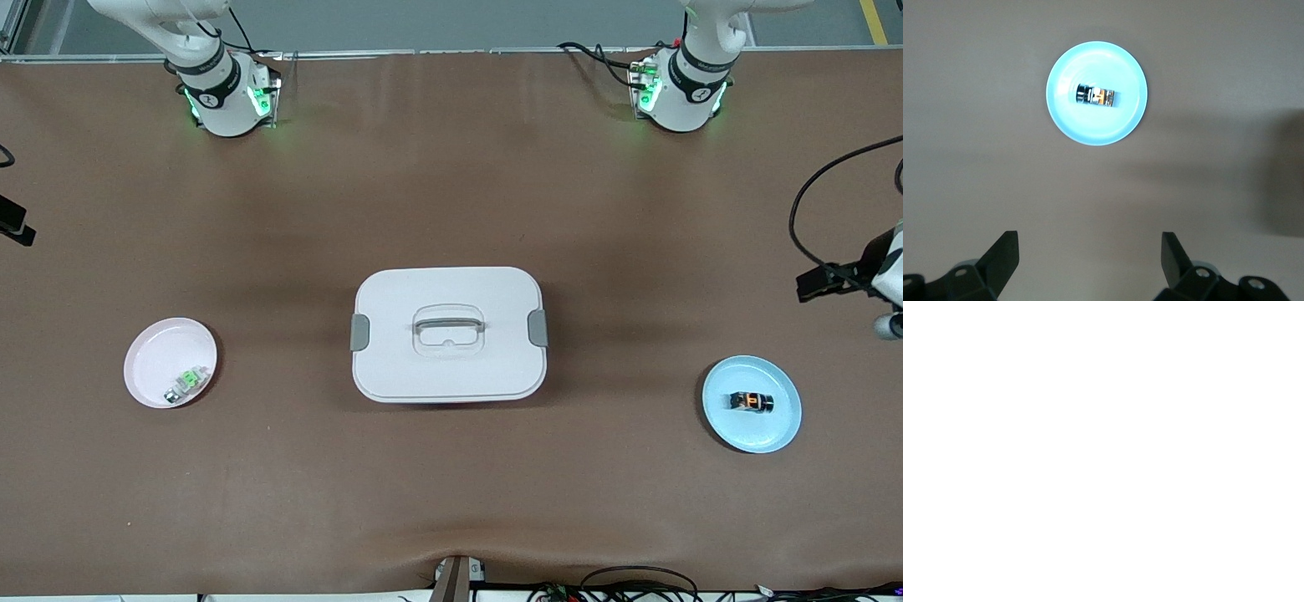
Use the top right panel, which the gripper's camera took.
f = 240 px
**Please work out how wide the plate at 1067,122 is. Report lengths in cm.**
18.6 cm.

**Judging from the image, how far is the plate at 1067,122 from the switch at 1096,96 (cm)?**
8.0 cm.

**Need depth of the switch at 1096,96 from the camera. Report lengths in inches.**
16.8 in.

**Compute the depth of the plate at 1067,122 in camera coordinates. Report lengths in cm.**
46.8 cm.

